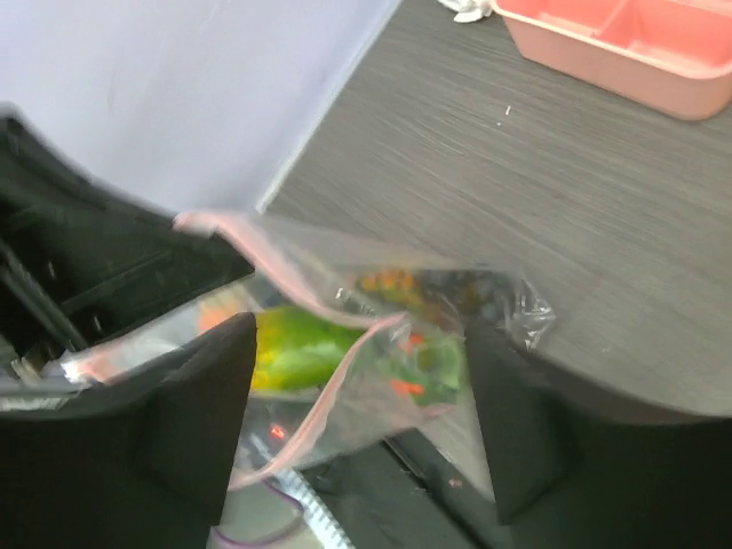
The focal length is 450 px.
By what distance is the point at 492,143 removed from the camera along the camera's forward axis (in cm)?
49.5

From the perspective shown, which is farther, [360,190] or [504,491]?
[360,190]

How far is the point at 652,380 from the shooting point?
36.9 cm

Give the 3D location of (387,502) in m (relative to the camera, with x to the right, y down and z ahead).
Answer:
(0.020, 0.235, 0.457)

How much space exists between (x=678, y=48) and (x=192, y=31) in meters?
0.521

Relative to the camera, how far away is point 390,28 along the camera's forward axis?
2.008 feet

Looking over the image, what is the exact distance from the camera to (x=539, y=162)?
1.519 feet

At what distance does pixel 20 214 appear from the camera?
172 mm

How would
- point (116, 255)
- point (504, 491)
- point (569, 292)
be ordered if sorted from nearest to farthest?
point (504, 491)
point (116, 255)
point (569, 292)

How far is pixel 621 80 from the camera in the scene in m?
0.406

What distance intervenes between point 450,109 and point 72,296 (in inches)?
18.07

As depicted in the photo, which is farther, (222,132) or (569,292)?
(222,132)

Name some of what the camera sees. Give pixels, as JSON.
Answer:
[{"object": "green-and-orange mango", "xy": [300, 349]}]

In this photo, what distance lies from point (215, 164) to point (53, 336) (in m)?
0.511

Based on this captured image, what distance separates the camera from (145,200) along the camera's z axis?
620 millimetres

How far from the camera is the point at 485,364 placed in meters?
0.126

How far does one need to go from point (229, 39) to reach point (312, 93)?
0.505 feet

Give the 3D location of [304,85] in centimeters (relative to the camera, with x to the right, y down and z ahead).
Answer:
(-9.5, -28.5, 67.4)
